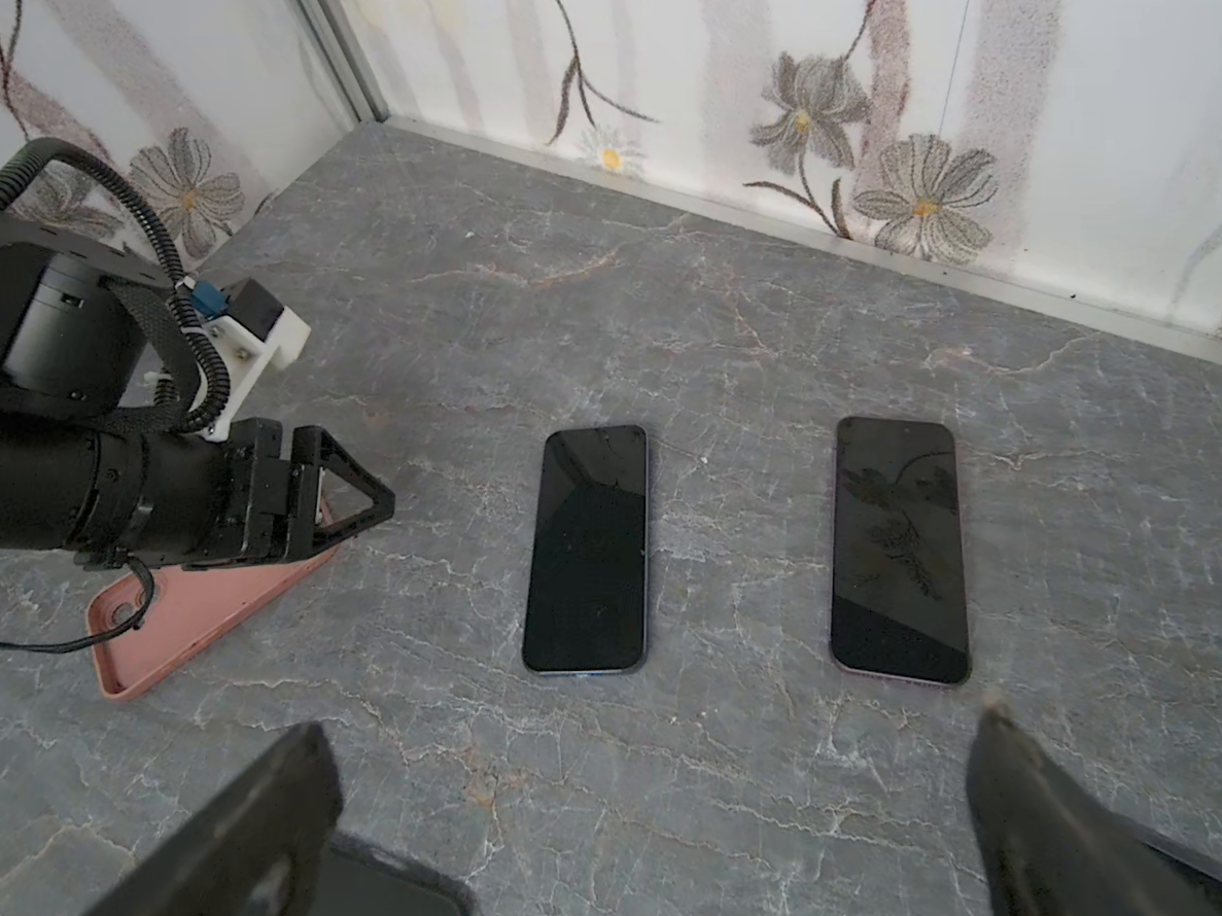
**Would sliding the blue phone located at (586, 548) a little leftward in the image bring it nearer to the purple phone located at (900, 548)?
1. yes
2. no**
2.

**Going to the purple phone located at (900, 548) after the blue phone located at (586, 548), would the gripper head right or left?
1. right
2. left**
1.

